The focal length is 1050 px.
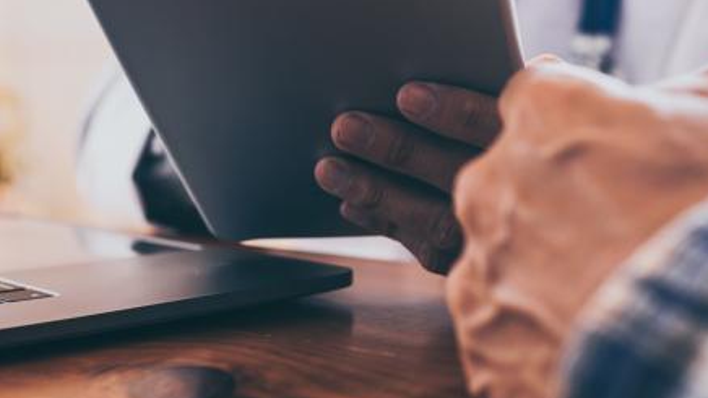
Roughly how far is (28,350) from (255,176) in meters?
0.19

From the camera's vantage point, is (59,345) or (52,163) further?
(52,163)

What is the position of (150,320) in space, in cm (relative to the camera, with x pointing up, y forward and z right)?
(-5, 45, -9)

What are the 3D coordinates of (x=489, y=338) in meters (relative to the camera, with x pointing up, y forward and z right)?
(-0.04, 0.31, 0.04)

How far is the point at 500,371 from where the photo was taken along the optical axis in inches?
11.9

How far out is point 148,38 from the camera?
512mm

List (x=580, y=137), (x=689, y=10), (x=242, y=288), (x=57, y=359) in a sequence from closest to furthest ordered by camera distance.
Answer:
(x=580, y=137) < (x=57, y=359) < (x=242, y=288) < (x=689, y=10)

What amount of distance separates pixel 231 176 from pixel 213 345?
156 millimetres

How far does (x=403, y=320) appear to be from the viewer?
0.50 m

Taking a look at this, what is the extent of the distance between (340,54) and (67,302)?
16cm

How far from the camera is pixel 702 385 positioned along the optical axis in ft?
0.68

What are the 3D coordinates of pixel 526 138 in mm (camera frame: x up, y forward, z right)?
(17, 297, 49)

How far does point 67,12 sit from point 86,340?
311 cm

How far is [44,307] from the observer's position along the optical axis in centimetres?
43

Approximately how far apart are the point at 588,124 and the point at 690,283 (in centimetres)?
7

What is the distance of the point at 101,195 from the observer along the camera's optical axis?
1.06 m

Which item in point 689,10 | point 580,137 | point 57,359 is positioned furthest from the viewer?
point 689,10

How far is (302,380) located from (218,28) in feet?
0.60

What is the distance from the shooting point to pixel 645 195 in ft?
0.88

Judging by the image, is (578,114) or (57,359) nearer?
(578,114)

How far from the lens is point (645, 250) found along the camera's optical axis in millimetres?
238

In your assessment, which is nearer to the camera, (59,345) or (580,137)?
(580,137)

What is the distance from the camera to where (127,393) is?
366 millimetres
